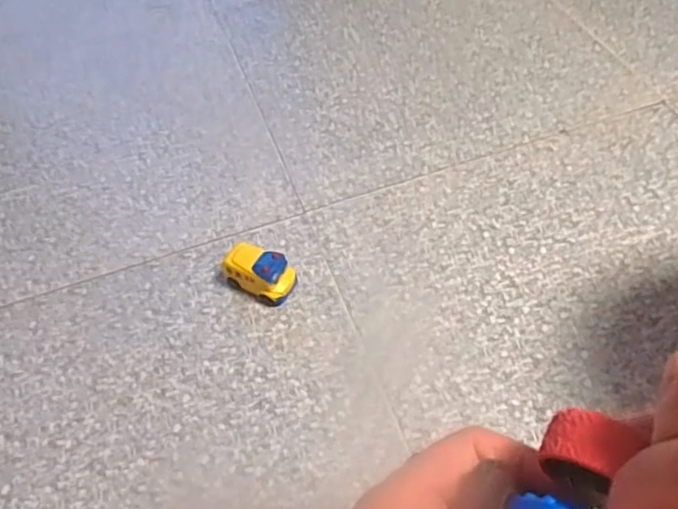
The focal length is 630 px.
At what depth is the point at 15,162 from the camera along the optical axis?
3.448 ft

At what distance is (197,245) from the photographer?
0.893 metres

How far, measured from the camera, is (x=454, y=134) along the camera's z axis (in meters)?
1.004

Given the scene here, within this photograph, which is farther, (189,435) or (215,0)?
(215,0)

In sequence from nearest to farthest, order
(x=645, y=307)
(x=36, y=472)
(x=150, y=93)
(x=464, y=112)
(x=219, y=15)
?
(x=36, y=472), (x=645, y=307), (x=464, y=112), (x=150, y=93), (x=219, y=15)

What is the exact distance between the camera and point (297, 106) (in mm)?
1081

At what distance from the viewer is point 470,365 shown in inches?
29.25

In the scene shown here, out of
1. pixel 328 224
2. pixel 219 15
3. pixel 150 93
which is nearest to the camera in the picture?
pixel 328 224

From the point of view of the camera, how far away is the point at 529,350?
29.51 inches

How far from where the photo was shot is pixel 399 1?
1.281 metres

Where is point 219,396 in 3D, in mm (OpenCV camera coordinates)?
(-141, 167, 738)

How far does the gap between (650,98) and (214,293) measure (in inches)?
30.29

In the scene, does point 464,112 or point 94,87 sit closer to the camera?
point 464,112

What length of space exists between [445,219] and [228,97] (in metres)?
0.472

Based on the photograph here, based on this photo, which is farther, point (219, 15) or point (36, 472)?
point (219, 15)

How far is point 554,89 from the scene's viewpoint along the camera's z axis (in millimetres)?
1066

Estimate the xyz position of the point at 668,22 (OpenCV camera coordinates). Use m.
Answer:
(0.613, -0.432, 1.166)

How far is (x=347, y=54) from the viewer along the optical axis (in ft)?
3.848

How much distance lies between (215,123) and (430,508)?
94.0 centimetres

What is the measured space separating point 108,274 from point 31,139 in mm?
375

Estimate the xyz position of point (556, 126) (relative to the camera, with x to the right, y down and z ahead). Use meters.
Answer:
(0.348, -0.205, 1.004)

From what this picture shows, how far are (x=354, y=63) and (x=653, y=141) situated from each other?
0.521m
